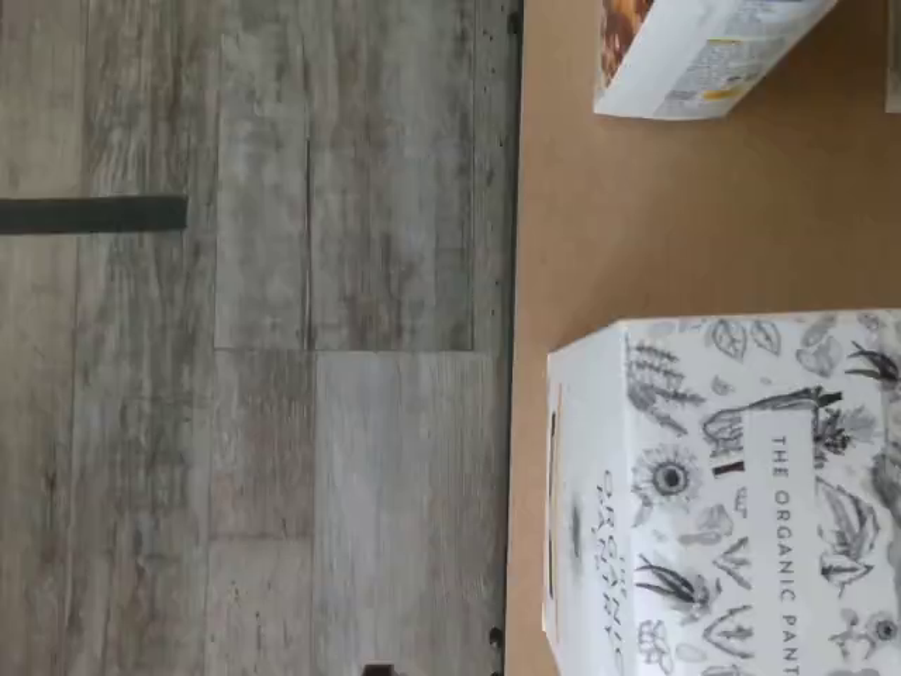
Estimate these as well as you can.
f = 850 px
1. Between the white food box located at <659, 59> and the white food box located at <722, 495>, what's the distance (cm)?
18.2 centimeters
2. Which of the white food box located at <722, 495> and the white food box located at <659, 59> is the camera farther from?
the white food box located at <659, 59>
